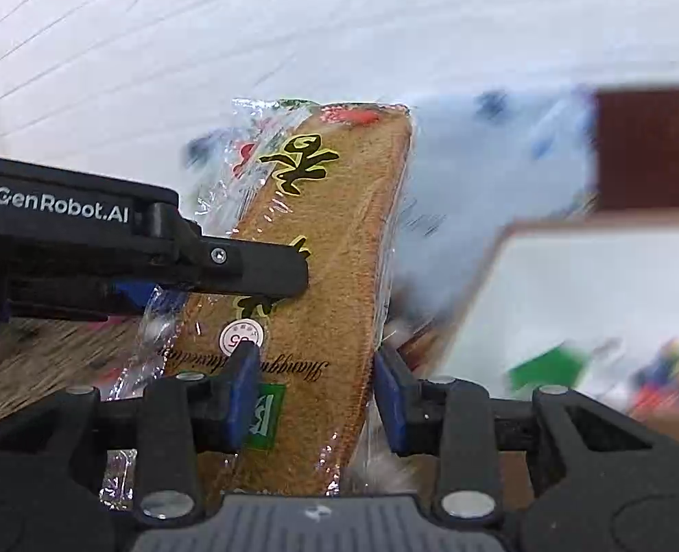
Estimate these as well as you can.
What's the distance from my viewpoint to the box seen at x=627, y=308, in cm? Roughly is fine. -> 44 centimeters
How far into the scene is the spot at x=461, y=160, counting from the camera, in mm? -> 472 millimeters
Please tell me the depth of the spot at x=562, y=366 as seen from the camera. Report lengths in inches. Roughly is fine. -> 16 inches
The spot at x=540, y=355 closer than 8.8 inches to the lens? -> no
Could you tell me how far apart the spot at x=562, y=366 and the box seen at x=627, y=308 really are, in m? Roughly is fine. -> 0.11 meters
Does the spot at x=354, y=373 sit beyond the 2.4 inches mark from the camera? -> yes
